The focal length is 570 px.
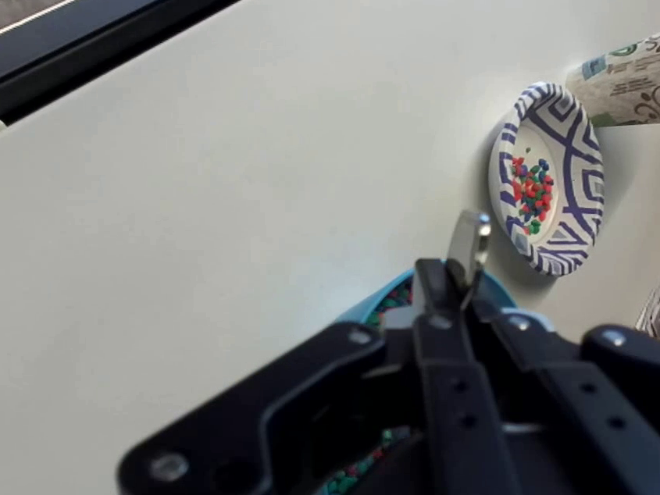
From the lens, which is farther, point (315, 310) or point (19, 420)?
point (315, 310)

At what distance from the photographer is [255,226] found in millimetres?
307

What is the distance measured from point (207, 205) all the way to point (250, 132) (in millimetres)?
48

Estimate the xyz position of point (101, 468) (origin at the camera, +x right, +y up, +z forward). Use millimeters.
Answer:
(-100, -97, 254)

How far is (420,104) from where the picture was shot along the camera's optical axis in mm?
393

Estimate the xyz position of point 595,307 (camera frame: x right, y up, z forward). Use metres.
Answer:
(0.257, -0.058, 0.551)

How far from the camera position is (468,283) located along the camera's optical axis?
15.0 cm

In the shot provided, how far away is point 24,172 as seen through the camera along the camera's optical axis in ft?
0.770

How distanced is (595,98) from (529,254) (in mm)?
180

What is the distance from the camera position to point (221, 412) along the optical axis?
0.099 meters

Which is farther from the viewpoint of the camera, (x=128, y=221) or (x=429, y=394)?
(x=128, y=221)

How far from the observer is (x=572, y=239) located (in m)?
0.475

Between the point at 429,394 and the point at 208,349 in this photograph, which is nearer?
the point at 429,394

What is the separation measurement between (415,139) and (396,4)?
0.089 meters

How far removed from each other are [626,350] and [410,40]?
1.036ft

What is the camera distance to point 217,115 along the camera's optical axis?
0.293 m

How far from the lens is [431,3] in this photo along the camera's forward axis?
1.317ft

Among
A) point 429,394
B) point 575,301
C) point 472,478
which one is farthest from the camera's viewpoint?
point 575,301

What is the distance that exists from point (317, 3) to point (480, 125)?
166 millimetres

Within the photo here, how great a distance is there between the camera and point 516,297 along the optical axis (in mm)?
463

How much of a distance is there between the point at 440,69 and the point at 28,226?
290 millimetres

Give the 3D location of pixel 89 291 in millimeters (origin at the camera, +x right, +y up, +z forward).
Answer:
(-105, -19, 252)

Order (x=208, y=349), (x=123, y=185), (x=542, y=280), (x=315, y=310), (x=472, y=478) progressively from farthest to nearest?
(x=542, y=280)
(x=315, y=310)
(x=208, y=349)
(x=123, y=185)
(x=472, y=478)
